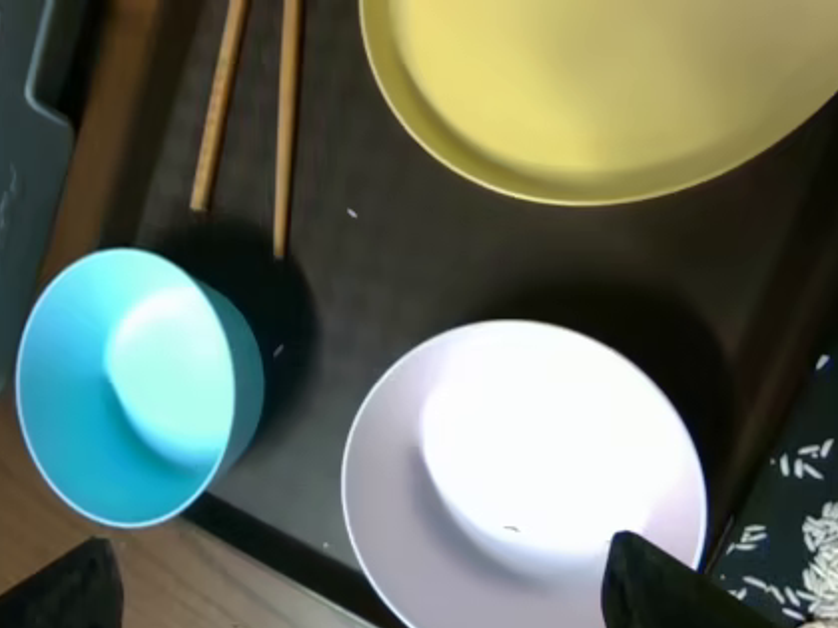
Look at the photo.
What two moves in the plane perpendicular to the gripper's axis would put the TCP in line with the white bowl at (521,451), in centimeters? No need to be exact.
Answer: Right: 7 centimeters, down: 7 centimeters.
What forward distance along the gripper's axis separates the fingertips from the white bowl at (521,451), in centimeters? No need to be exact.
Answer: Around 14 centimeters.
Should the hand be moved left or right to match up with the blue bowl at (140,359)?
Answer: Left.
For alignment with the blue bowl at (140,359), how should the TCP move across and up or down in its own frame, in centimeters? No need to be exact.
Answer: Left: 11 centimeters, down: 7 centimeters.
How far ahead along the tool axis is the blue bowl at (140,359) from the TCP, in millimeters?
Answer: Around 224 millimeters.
